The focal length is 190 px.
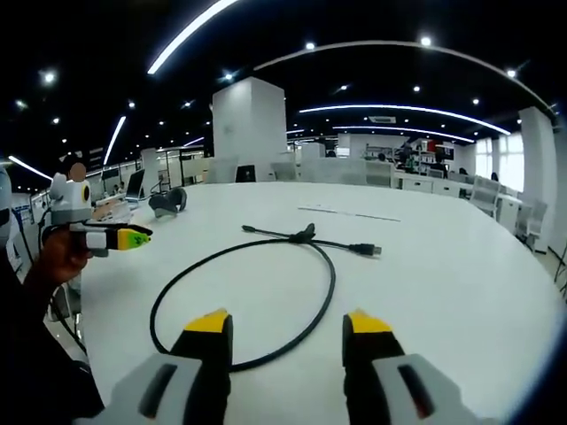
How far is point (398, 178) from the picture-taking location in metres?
2.00

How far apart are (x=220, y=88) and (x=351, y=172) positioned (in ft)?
11.12

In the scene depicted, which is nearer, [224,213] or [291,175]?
[224,213]

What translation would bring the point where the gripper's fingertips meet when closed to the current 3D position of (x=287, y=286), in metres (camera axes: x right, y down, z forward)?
(-0.008, 0.017, 0.086)

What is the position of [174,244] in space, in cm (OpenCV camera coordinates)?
(-23.2, 4.0, 34.3)

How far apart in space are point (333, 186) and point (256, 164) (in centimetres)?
221.0

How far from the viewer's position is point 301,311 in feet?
0.57

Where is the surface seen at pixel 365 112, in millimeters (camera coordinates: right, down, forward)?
(2500, -3544, 4630)

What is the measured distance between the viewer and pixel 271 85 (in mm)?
2766

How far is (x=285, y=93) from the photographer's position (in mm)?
3622

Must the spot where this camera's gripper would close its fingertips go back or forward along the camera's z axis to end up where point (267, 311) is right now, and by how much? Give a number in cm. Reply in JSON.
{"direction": "forward", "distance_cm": 4.8}

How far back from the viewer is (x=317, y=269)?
0.24m

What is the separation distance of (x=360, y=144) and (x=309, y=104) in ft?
7.53

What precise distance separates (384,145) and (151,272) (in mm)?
6677

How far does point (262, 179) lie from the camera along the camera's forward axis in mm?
3092

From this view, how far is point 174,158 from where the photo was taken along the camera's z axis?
5.43 m

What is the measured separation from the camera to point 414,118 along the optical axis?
166.89 inches

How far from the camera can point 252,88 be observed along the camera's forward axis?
7.994ft

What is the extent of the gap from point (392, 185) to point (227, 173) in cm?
183.6

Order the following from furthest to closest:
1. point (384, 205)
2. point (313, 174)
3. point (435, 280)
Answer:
point (313, 174)
point (384, 205)
point (435, 280)

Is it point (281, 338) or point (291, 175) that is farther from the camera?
point (291, 175)

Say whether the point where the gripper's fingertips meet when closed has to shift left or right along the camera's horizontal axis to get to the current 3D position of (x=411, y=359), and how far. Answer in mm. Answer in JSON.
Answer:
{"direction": "right", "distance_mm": 39}

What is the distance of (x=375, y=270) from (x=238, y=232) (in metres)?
0.28

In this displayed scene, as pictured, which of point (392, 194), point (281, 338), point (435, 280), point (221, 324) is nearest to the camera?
point (221, 324)

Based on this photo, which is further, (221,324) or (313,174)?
(313,174)

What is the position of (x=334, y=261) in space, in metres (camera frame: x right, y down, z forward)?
(0.071, 0.052, 0.260)

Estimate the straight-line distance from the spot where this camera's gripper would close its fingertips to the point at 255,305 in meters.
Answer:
0.08
